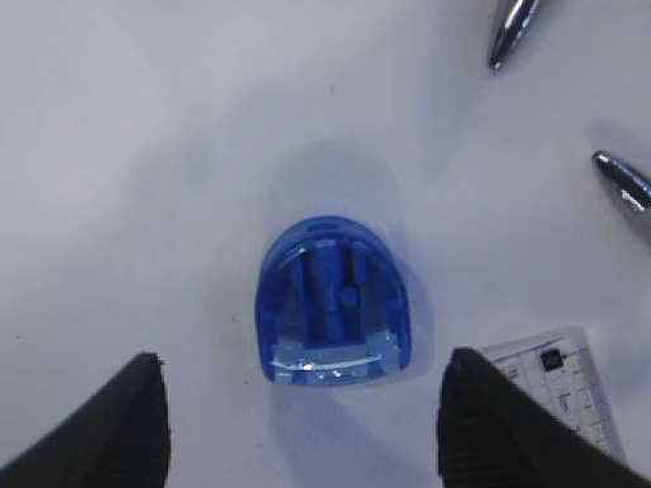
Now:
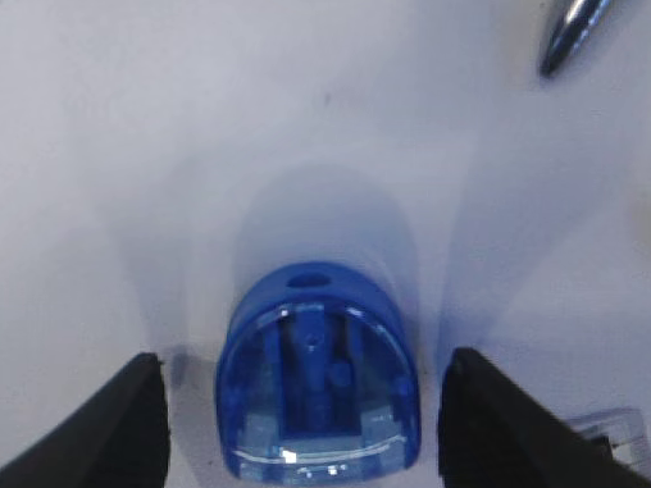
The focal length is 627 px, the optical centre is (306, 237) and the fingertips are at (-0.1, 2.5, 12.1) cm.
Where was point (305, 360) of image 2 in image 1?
[322, 286]
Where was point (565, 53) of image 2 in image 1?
[506, 50]
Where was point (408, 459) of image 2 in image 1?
[402, 364]
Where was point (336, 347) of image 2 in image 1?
[345, 274]
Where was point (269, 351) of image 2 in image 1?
[295, 279]
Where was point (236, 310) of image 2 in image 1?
[267, 254]
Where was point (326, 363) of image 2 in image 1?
[338, 287]
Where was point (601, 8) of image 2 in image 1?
[530, 16]
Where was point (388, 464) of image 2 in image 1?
[388, 368]
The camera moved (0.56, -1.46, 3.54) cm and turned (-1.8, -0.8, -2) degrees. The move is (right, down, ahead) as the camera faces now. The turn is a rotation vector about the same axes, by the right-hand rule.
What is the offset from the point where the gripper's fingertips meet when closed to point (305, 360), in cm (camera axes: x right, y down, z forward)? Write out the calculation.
Match in image 1: (322, 286)
Lens distortion: small
Corrected for the turn = (322, 286) rotated by (1.8, 0.8, 2) degrees = (329, 267)
Shift in y = 267 − 360 = -93 px
Pixels from centre = 267 − 237 = 30 px
Depth = (focal length × move down − pixels from centre × move ahead) ÷ shift = (627 × (-1.46) − 30 × 3.54) ÷ (-93) = (-915.42 − 106.2) ÷ (-93) = -1021.62 ÷ (-93) = 11.0 cm
Right of the camera = (x − centre x) × depth ÷ focal length = (305 − 306) × 11.0 ÷ 627 = 0.0 cm
Down from the camera = (y − centre y) × depth ÷ focal length = (360 − 237) × 11.0 ÷ 627 = 2.2 cm
From the fingertips = (right, down, depth) − fingertips = (0.0, 2.2, 11.0) − (-0.1, 2.5, 12.1) = (0.1, -0.3, -1.1) cm
Would the fingertips close on that exact spot? yes
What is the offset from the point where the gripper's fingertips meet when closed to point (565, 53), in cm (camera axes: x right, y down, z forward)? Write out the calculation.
Match in image 1: (506, 50)
Lens distortion: small
Corrected for the turn = (506, 50) rotated by (1.8, 0.8, 2) degrees = (525, 35)
Shift in x = 525 − 565 = -40 px
Pixels from centre = 525 − 306 = 219 px
Depth = (focal length × move right − pixels from centre × move ahead) ÷ shift = (627 × 0.56 − 219 × 3.54) ÷ (-40) = (351.12 − 775.26) ÷ (-40) = -424.14 ÷ (-40) = 10.6 cm
Right of the camera = (x − centre x) × depth ÷ focal length = (565 − 306) × 10.6 ÷ 627 = 4.4 cm
Down from the camera = (y − centre y) × depth ÷ focal length = (53 − 237) × 10.6 ÷ 627 = -3.1 cm
From the fingertips = (right, down, depth) − fingertips = (4.4, -3.1, 10.6) − (-0.1, 2.5, 12.1) = (4.5, -5.6, -1.5) cm
Would the fingertips close on that exact spot? no
